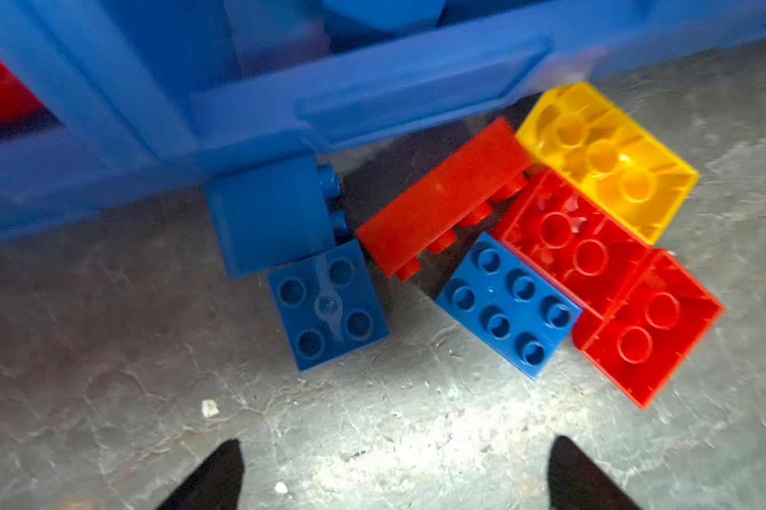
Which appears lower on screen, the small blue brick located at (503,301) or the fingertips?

the fingertips

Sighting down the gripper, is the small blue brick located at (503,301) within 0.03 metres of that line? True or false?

false

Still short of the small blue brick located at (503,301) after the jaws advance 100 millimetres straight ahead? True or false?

false

